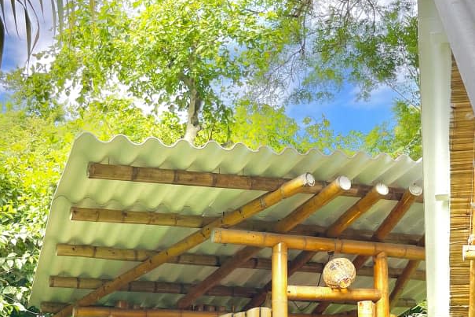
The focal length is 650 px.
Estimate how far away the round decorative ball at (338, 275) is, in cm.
432.0
